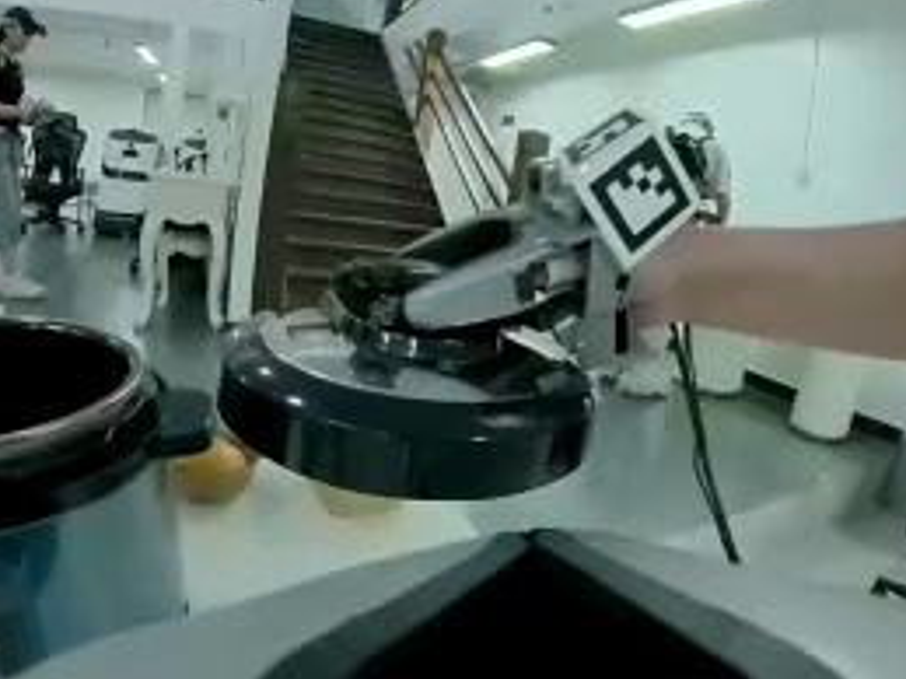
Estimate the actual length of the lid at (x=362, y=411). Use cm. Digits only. 20.1
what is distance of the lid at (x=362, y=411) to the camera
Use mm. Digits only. 246
